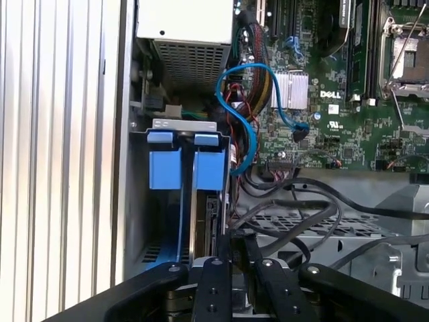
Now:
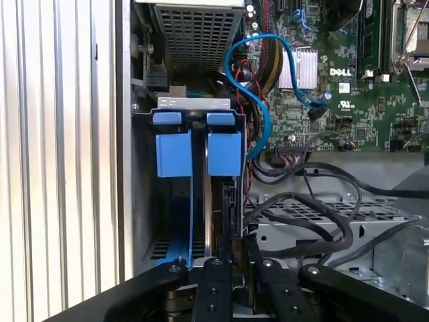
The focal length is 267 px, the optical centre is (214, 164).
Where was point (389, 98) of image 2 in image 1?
[376, 120]
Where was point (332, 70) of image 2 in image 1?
[322, 92]
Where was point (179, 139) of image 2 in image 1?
[170, 156]
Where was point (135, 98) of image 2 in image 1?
[135, 116]
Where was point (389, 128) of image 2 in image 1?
[376, 149]
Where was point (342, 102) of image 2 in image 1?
[331, 123]
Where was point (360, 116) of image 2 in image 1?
[348, 136]
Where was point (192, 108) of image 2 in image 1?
[182, 129]
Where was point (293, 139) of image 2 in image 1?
[283, 156]
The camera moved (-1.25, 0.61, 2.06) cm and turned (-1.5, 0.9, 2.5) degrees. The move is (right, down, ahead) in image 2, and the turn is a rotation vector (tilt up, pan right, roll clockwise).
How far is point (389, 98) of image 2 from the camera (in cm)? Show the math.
Same point in image 1: (376, 120)
Lens distortion: small
Without the rotation = (376, 120) rotated by (1.5, -0.9, -2.5) degrees = (369, 106)
Shift in x = 369 - 389 = -20 px
Pixels from centre = 369 - 214 = 155 px
Depth = (focal length * move right - pixels from centre * move ahead) / shift = (267 * (-1.25) - 155 * 2.06) / (-20) = (-333.75 - 319.3) / (-20) = -653.05 / (-20) = 32.7 cm
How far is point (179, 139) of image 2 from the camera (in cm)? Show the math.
Same point in image 1: (170, 156)
Lens distortion: small
Without the rotation = (170, 156) rotated by (1.5, -0.9, -2.5) degrees = (165, 151)
Shift in x = 165 - 179 = -14 px
Pixels from centre = 165 - 214 = -49 px
Depth = (focal length * move right - pixels from centre * move ahead) / shift = (267 * (-1.25) - (-49) * 2.06) / (-14) = (-333.75 - (-100.94)) / (-14) = -232.81 / (-14) = 16.6 cm
